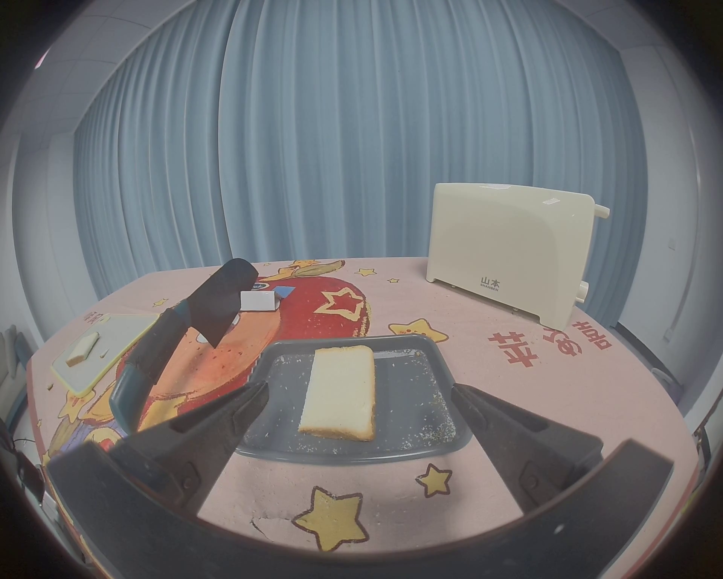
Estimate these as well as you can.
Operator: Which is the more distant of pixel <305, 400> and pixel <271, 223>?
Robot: Out of pixel <305, 400> and pixel <271, 223>, the one further from the camera is pixel <271, 223>.
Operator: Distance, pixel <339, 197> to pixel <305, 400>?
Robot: The vector from pixel <339, 197> to pixel <305, 400> has a length of 87.3 centimeters.
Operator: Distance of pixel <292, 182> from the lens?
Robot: The camera sees pixel <292, 182> at a depth of 83.1 centimeters.
